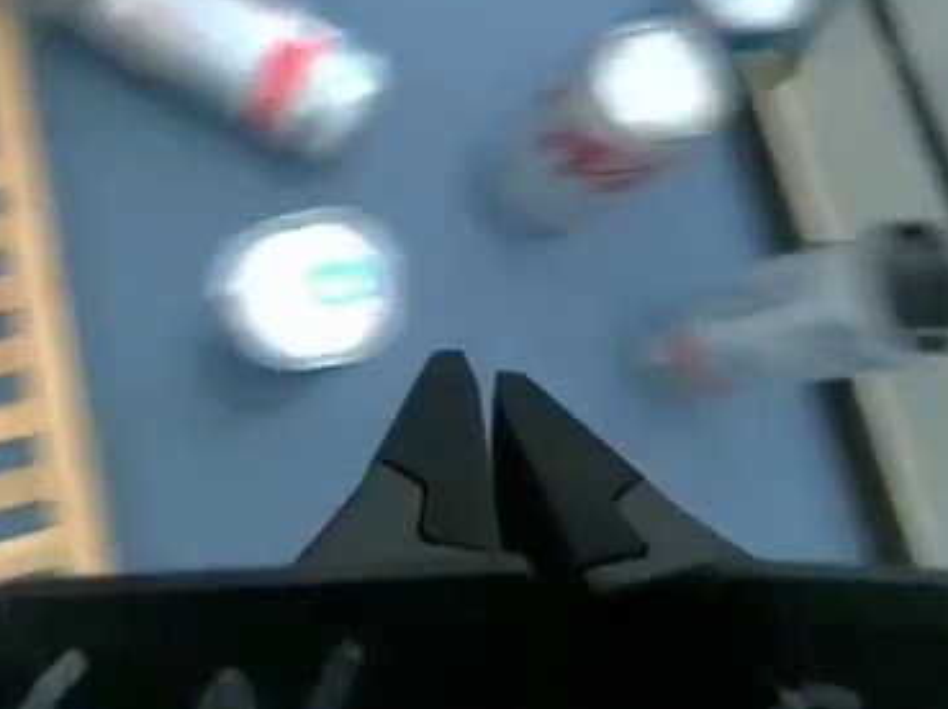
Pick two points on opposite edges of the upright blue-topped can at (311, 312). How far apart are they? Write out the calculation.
Physical size ≈ 4.9 cm
Edges: (292, 213), (323, 369)
Apparent size = √((323 − 292)² + (369 − 213)²) = 159 px
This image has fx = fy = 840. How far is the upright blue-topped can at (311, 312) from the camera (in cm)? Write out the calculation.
Depth = focal length × physical size / apparent size = 840 × 4.9 / 159 = 25.9 cm
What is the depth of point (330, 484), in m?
0.365
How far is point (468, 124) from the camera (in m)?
0.447
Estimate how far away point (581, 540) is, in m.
0.069
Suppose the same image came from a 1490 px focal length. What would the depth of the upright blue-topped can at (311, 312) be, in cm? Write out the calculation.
Depth = focal length × physical size / apparent size = 1490 × 4.9 / 159 = 45.9 cm
